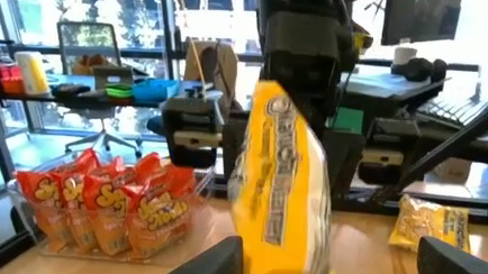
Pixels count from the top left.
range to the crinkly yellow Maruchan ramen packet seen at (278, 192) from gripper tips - 4.8cm
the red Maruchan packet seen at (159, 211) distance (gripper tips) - 43.7cm
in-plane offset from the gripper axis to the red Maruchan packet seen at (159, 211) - 19.9cm left and 14.7cm down
